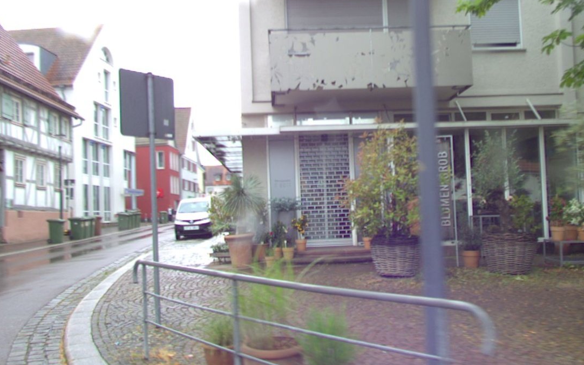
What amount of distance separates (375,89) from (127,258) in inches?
303

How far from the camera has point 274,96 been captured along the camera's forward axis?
1152cm

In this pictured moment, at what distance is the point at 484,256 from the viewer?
9.12 meters

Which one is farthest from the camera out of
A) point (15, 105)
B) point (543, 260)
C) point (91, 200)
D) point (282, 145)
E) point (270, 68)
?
point (91, 200)

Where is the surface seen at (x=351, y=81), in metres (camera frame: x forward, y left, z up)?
(10.27, -1.14, 1.88)

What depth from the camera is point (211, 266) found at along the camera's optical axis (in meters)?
10.5

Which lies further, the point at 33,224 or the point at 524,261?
the point at 33,224

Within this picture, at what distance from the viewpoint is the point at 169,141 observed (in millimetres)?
62436

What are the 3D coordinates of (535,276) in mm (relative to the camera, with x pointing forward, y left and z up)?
(7400, -3380, -1272)

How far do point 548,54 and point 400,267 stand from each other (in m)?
6.88

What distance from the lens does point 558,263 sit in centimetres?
837

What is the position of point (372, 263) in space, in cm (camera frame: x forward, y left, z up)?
(875, -131, -128)

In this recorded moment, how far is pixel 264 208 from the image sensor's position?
36.7 feet

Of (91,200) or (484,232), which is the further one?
(91,200)

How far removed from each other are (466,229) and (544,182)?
128 inches

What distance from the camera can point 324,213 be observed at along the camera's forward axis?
11.7 meters

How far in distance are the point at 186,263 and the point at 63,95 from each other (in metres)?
29.3

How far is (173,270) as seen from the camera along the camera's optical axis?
34.3 ft

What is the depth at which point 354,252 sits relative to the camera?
10083 mm

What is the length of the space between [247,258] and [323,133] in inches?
121

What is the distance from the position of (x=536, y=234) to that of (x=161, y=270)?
673 cm

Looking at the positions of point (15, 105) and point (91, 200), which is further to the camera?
point (91, 200)

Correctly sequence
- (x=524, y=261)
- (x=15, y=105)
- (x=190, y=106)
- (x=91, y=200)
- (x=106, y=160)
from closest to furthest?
1. (x=524, y=261)
2. (x=15, y=105)
3. (x=91, y=200)
4. (x=106, y=160)
5. (x=190, y=106)
